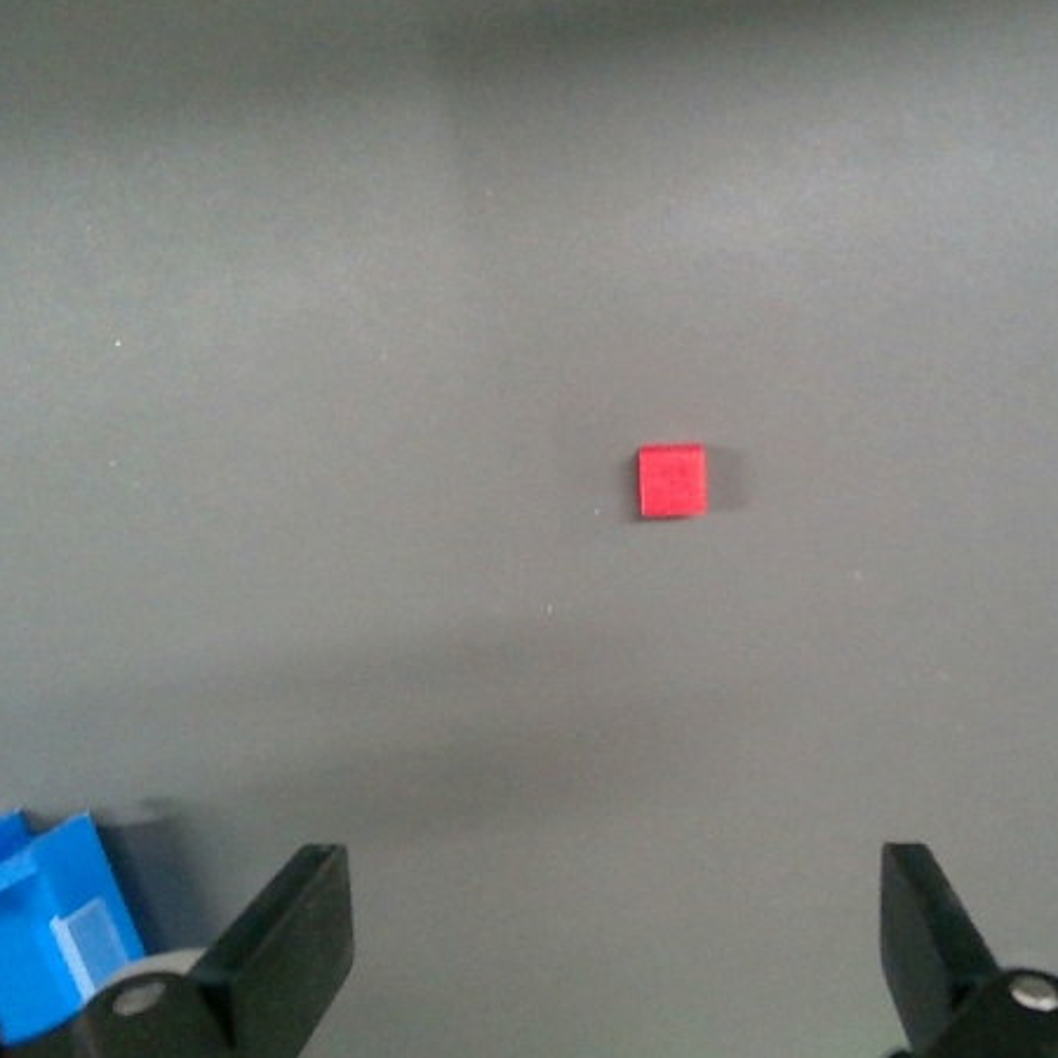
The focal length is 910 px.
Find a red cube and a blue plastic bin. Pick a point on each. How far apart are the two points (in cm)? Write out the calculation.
Red cube: at (671, 480), depth ≈ 53.2 cm
Blue plastic bin: at (8, 915), depth ≈ 57.6 cm
Gap across the image ≈ 50.4 cm
Depth gap = 57.6 − 53.2 = 4.4 cm
Total distance = √(gap across the image² + depth gap²) = √(50.4² + 4.4²) = 50.6 cm
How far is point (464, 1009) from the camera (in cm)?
62.1
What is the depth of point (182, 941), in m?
0.607
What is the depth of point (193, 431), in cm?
53.4
